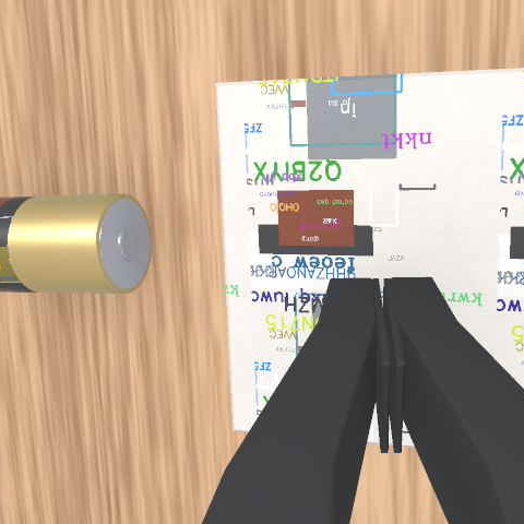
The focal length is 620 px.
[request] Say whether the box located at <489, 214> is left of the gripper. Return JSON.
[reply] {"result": false}
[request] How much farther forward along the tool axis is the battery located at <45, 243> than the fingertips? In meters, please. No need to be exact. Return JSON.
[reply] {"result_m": 0.07}
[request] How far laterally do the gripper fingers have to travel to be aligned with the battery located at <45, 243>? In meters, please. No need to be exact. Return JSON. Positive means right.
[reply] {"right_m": -0.10}
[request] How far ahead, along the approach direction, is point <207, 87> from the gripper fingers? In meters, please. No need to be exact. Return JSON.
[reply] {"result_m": 0.10}
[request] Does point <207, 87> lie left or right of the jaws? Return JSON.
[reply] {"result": "left"}
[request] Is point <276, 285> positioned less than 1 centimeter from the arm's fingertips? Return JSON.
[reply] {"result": false}
